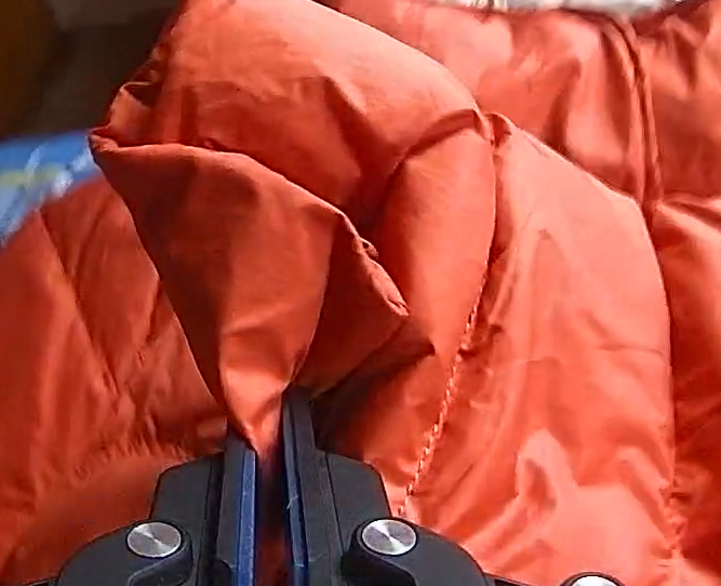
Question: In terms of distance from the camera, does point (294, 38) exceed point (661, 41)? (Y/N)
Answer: N

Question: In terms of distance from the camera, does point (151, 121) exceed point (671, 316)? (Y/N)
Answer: N

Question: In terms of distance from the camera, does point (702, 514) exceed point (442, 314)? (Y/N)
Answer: Y

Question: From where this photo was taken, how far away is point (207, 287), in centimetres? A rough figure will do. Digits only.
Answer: 11

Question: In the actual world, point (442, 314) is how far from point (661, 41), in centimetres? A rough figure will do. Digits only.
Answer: 19

